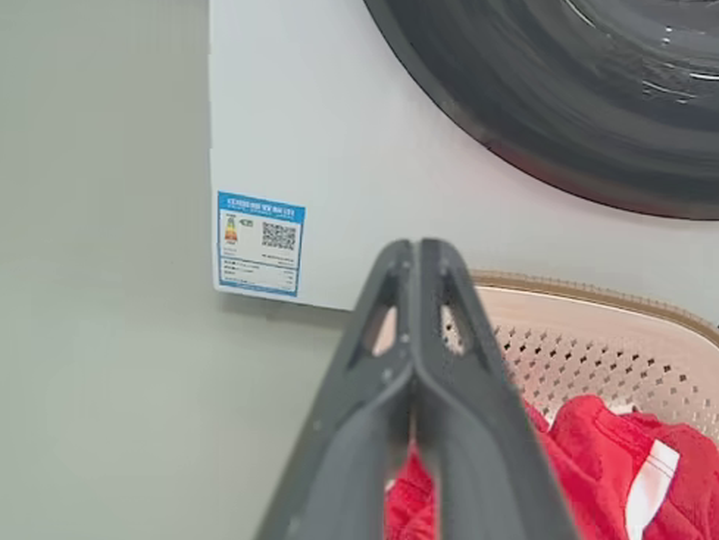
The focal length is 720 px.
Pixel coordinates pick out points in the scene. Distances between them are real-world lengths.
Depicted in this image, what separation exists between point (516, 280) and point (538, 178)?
0.277 feet

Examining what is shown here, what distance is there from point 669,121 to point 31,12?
0.875m

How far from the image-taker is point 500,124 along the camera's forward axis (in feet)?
1.474

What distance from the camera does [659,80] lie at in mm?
433

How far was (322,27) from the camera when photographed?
0.459 meters

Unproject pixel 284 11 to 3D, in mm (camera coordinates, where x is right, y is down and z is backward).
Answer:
(-47, -166, -457)

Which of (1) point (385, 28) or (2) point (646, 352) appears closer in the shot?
(1) point (385, 28)

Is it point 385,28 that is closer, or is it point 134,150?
point 385,28

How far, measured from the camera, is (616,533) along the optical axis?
1.430ft

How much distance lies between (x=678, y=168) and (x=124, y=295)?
47.9 cm

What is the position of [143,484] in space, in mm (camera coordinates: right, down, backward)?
(-158, 158, -542)

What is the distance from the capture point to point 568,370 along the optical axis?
22.18 inches

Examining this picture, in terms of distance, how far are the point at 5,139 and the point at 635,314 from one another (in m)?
0.666

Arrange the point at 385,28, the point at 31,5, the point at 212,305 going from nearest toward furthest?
1. the point at 385,28
2. the point at 212,305
3. the point at 31,5

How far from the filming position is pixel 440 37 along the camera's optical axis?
0.424 meters

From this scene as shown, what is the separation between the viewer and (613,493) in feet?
1.511

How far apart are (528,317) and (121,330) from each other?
1.142 ft

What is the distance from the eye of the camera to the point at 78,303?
0.650m

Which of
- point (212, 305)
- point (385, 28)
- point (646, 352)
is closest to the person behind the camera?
point (385, 28)

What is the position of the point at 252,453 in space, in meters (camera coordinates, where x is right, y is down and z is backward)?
(-0.083, 0.144, -0.574)

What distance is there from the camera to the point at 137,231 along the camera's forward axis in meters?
0.720

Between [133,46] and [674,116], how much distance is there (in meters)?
0.748
